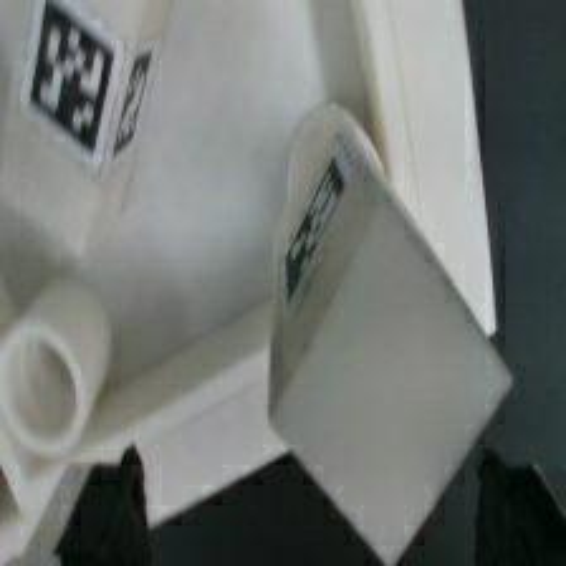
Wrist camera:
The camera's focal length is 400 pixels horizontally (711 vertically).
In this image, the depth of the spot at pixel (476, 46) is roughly 149 mm.
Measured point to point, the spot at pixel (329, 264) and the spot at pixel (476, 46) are 107 mm apart.
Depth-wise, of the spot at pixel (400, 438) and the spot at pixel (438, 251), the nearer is the spot at pixel (400, 438).
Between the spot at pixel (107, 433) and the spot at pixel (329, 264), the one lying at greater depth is the spot at pixel (107, 433).
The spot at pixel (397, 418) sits 71 mm from the camera.
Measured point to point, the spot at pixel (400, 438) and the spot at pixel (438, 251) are 73 mm apart.
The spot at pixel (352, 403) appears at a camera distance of 71 mm.
